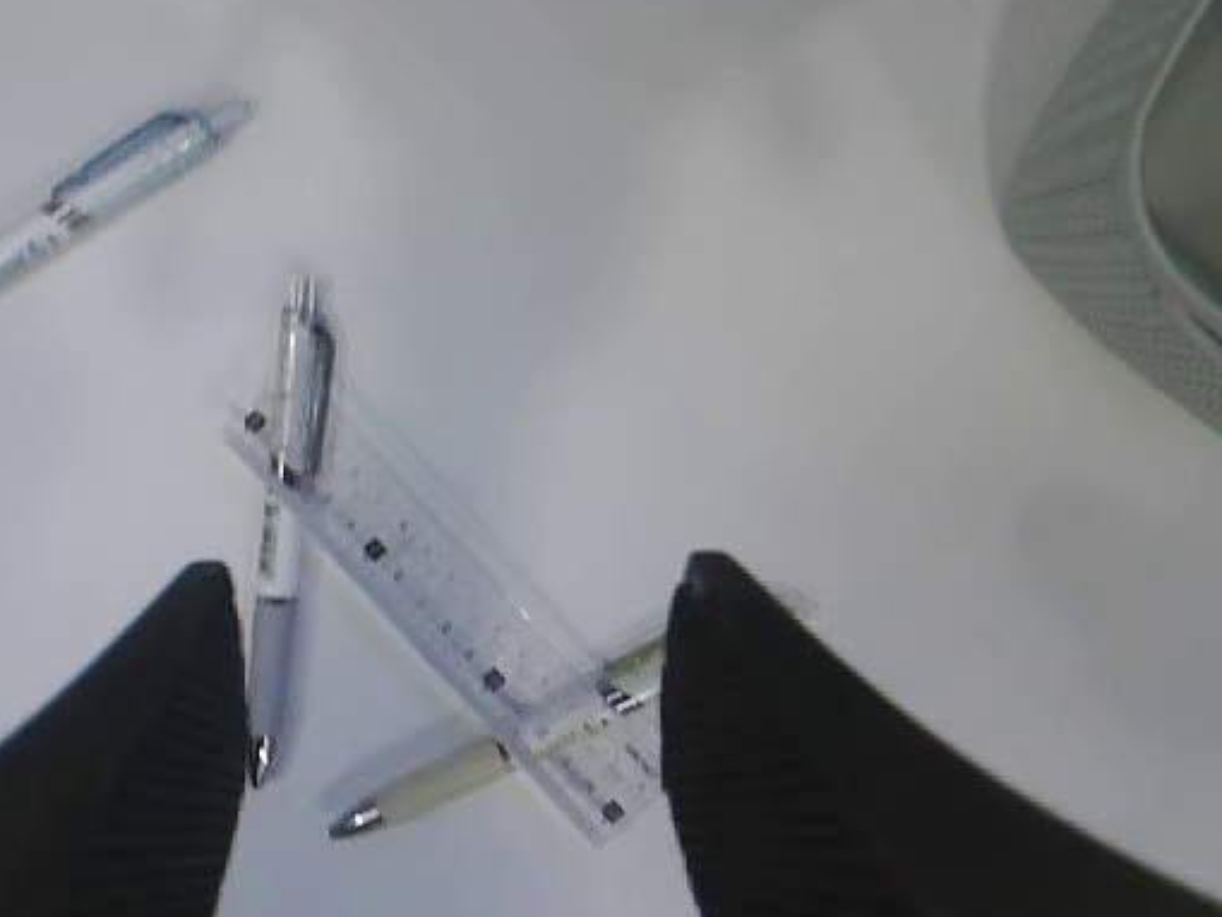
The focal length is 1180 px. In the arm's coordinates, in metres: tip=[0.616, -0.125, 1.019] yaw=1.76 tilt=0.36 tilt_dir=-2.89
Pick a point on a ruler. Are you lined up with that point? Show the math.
Ruler: at (375, 510)
Spot straight below the gripper: (450, 377)
Offset right in the picture ≈ -0.022 m
Offset up in the picture ≈ -0.037 m
Picture right, in the arm's axes = (cos(yaw), sin(yaw)) = (cos(1.76), sin(1.76)) = (-0.188, 0.982)
Picture up, in the arm's axes = (-sin(yaw), cos(yaw)) = (-0.982, -0.188)
Move = offset right × picture right + offset up × picture up = -0.022 × (-0.188, 0.982) + (-0.037) × (-0.982, -0.188) = (0.040, -0.015) m
Target = tip + move = (0.616, -0.125) + (0.040, -0.015) = (0.656, -0.140) m
Distance to move = √(0.040² + (-0.015)²) = 0.043 m
Lined up (within 0.02 m)? 0.043 ≥ 0.02, so no
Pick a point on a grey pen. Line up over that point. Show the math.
Grey pen: at (174, 142)
Spot straight below the gripper: (450, 377)
Offset right in the picture ≈ -0.080 m
Offset up in the picture ≈ 0.068 m
Picture right, in the arm's axes = (cos(yaw), sin(yaw)) = (cos(1.76), sin(1.76)) = (-0.188, 0.982)
Picture up, in the arm's axes = (-sin(yaw), cos(yaw)) = (-0.982, -0.188)
Move = offset right × picture right + offset up × picture up = -0.080 × (-0.188, 0.982) + 0.068 × (-0.982, -0.188) = (-0.052, -0.091) m
Target = tip + move = (0.616, -0.125) + (-0.052, -0.091) = (0.564, -0.216) m
Distance to move = √((-0.052)² + (-0.091)²) = 0.105 m
Lined up already (within 0.02 m)? 0.105 ≥ 0.02, so no
